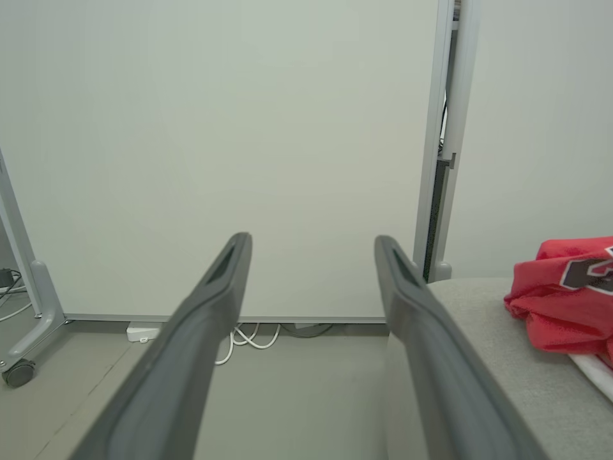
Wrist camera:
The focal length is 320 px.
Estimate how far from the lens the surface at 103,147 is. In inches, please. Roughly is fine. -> about 28 inches
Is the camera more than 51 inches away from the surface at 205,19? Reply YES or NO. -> NO
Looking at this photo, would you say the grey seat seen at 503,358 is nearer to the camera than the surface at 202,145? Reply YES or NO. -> YES
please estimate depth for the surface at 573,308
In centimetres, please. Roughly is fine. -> about 27 centimetres
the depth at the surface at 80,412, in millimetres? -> about 676 millimetres
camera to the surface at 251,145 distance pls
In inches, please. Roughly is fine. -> about 27 inches
